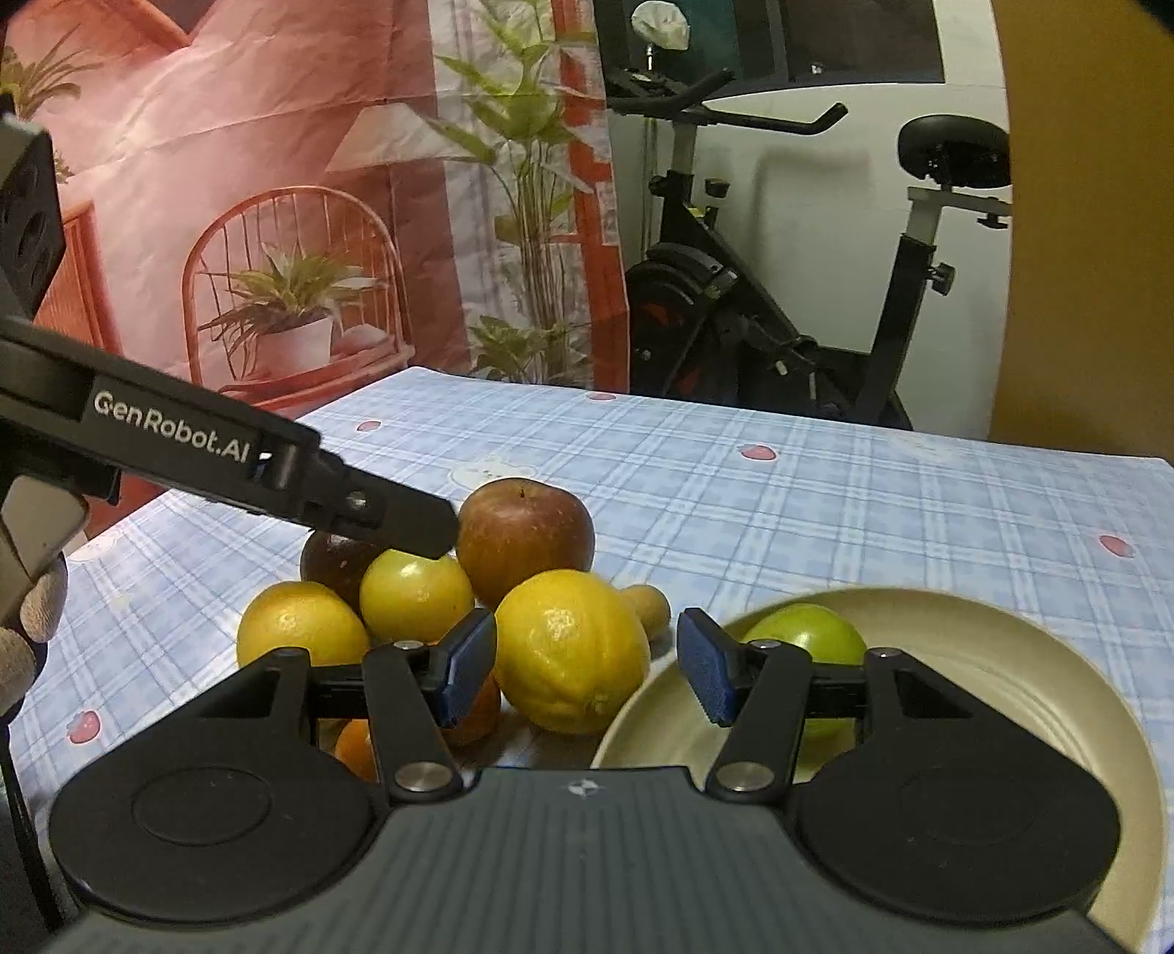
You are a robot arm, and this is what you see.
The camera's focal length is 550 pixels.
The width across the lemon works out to 5.2 centimetres.
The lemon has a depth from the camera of 16.0 centimetres.
